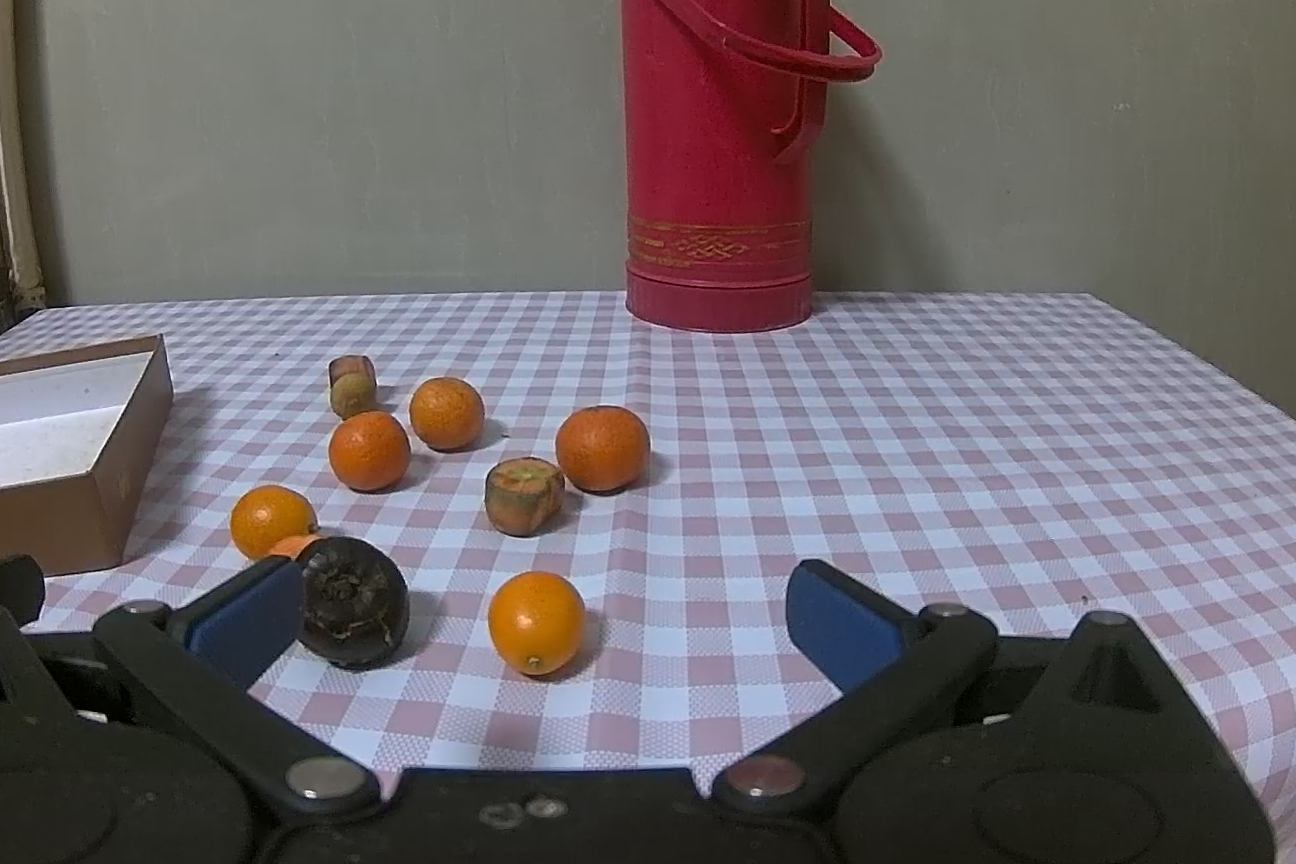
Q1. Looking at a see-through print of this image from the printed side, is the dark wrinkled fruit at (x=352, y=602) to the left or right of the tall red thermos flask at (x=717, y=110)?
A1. left

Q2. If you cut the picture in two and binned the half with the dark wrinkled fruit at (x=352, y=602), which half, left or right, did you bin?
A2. left

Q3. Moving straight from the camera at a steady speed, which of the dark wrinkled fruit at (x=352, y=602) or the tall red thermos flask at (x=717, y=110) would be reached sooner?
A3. the dark wrinkled fruit

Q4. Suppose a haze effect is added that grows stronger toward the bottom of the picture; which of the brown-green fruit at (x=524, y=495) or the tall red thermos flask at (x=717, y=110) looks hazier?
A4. the brown-green fruit

